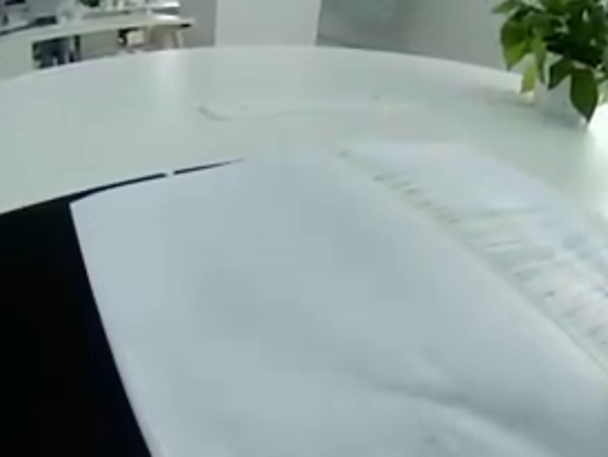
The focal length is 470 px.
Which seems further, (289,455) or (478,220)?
(478,220)

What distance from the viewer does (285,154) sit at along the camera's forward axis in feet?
1.182

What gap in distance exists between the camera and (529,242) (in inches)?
10.86

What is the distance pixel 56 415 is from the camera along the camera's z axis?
5.49 inches

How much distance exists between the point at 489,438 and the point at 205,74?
67.2 centimetres

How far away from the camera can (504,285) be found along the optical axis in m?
0.228

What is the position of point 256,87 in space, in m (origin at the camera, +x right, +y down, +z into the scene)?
(-0.063, -0.193, 0.614)

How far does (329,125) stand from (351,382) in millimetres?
347

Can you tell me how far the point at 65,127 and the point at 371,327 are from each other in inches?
15.68

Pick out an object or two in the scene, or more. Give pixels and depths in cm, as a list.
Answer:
- black cover (14, 453): 12.3 cm

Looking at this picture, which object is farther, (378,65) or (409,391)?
(378,65)

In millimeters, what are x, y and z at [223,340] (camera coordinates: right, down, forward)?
(-32, 44, 179)

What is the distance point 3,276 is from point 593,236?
1.269ft

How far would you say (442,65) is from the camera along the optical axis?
1.205 m

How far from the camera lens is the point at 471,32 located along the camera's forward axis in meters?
2.614

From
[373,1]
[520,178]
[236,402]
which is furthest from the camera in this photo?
[373,1]

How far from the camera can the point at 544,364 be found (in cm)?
17.8

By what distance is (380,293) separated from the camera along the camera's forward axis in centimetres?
21.3
